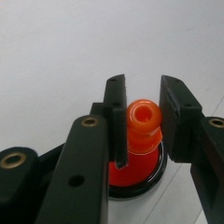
Query: How far from the camera would you say the orange stamp at (143, 122) is?
Result: About 3.9 inches.
Query: Is the spot at pixel (130, 120) nearer the camera than the spot at pixel (198, 155) is?
Result: no
Query: is the spot at pixel (191, 36) behind the spot at pixel (183, 207) depth-wise
Result: yes
Query: Give me the depth of the spot at pixel (187, 82).
Result: It's roughly 8.3 inches from the lens.
Query: At what distance from the camera does the spot at pixel (142, 200) appear?
Result: About 5.5 inches.
Query: In this photo, does the spot at pixel (30, 105) lie less than 13 inches from the point the shot was taken from?
Result: yes
